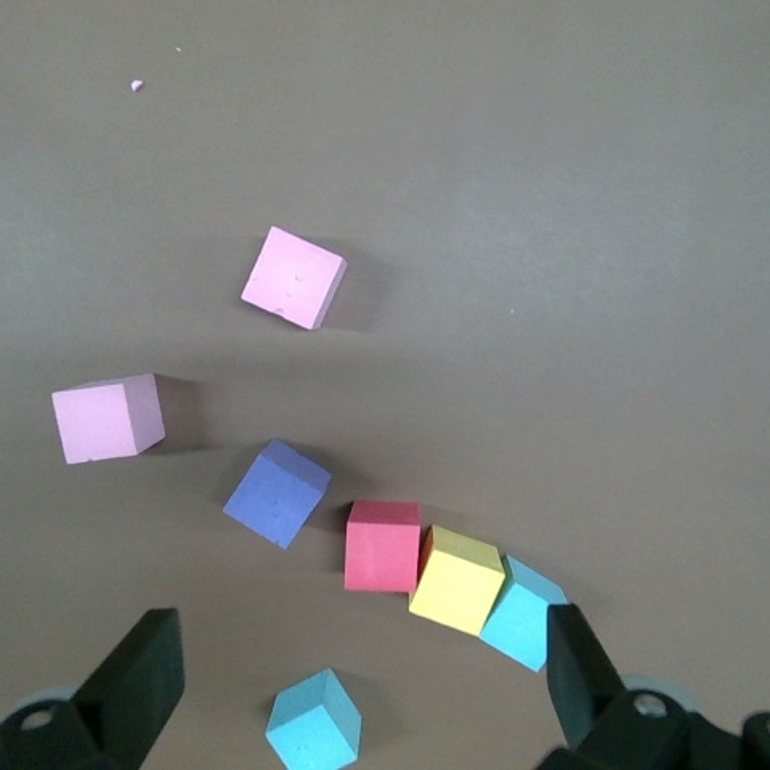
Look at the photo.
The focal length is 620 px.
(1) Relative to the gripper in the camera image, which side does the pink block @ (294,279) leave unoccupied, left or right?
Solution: right
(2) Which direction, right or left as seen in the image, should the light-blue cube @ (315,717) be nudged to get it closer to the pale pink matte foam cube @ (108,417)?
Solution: left
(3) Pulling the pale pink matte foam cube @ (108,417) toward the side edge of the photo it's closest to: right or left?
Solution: left
